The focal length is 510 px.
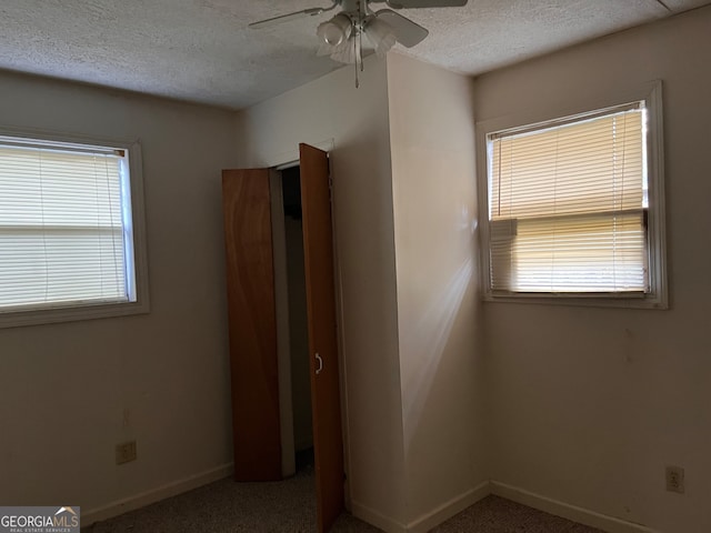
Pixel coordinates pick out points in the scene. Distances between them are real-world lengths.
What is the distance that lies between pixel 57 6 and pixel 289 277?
7.60 ft

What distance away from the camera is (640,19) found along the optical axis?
7.77 ft

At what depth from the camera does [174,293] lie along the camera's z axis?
3.34m

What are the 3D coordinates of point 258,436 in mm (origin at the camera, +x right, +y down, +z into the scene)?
(-656, 1151, 3436)

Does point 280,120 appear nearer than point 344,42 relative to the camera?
No

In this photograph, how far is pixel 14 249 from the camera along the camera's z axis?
2.75 meters

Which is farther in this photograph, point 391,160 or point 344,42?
point 391,160

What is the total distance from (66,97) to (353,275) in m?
1.95

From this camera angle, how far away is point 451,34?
2.43m

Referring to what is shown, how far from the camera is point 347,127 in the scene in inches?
112

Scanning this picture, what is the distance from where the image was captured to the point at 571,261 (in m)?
2.74

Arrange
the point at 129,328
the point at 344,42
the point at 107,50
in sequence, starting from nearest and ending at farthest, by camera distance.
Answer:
the point at 344,42, the point at 107,50, the point at 129,328

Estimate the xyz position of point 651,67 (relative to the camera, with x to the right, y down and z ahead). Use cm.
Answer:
(142, -95, 244)

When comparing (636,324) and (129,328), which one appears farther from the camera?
(129,328)

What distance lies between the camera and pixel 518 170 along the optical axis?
2.95 metres

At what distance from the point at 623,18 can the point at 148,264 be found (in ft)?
9.57

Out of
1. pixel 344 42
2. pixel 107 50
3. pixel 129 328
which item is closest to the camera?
pixel 344 42

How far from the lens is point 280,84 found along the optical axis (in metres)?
3.08

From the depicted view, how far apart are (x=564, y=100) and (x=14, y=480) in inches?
140

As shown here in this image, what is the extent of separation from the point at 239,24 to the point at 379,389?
1.91 m

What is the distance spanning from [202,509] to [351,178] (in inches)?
85.1

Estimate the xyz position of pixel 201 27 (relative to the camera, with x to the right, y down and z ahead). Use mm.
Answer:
(-676, -1052, 2236)

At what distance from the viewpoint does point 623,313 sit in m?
2.56
